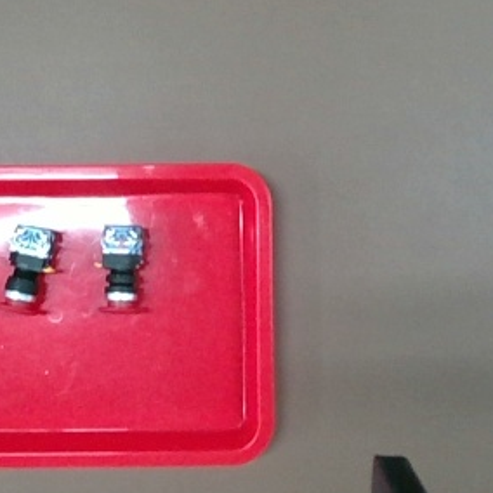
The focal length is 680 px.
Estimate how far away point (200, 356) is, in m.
0.617
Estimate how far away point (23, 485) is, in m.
0.615
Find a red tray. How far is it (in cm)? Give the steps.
Position in the image: (70, 381)
Opposite edges: (81, 167), (84, 464)
Apparent span = sqrt((84 - 81)^2 + (464 - 167)^2) = 297 px
Real span: about 26.0 cm
Depth = focal length * real span / apparent span = 680 * 26.0 / 297 = 59.5 cm
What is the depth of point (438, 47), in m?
0.624
